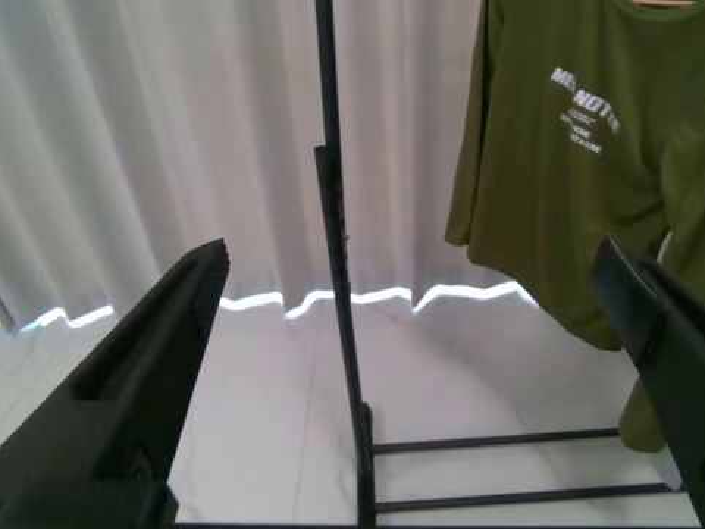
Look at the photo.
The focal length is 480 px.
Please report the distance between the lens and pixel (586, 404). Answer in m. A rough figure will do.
The depth is 1.2 meters.
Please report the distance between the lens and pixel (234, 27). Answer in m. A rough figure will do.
The depth is 1.1 meters.
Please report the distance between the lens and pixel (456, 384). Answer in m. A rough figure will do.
The depth is 1.3 meters.
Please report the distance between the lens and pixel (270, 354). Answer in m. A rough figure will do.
The depth is 1.4 meters.
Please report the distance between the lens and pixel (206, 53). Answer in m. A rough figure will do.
The depth is 1.2 meters.
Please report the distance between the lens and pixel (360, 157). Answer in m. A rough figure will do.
The depth is 1.4 meters.
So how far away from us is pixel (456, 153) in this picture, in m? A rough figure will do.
The camera is 1.3 meters from pixel (456, 153).
